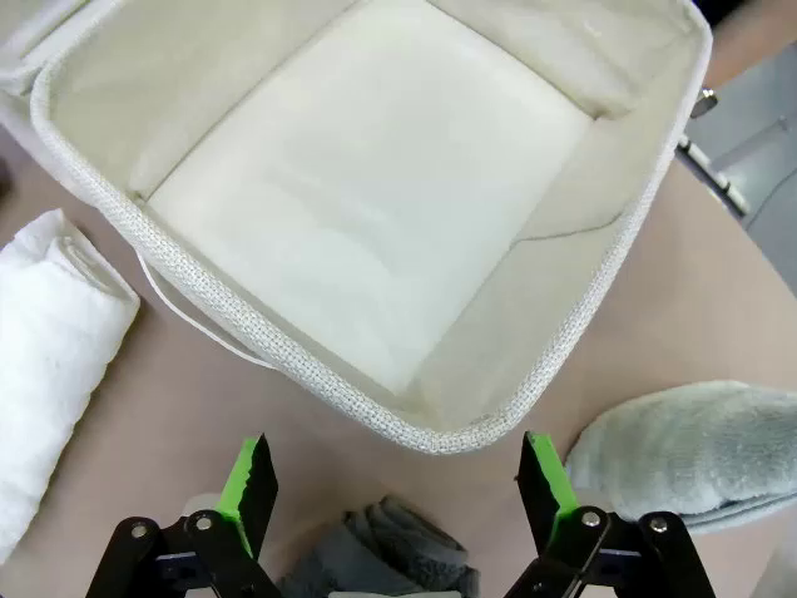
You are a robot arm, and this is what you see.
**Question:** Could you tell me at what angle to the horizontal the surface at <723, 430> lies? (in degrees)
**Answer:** 85°

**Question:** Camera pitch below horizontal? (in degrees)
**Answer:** 75°

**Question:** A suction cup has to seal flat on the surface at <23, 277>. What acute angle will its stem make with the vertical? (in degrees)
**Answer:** 3°

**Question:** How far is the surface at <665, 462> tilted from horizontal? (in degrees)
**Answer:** 85°

